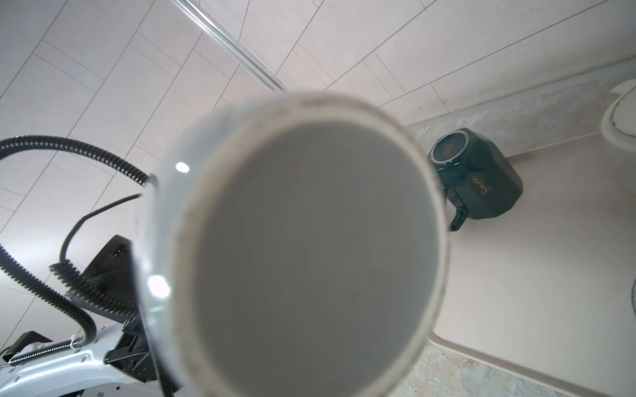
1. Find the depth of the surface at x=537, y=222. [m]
0.283 meters
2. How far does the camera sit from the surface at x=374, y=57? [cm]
47.9 centimeters
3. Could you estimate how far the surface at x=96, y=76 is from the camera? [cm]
59.3 centimeters
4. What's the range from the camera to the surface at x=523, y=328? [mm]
248 millimeters
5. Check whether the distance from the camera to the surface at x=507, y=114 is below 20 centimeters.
no
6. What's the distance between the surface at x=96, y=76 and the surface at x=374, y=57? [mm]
714 millimeters
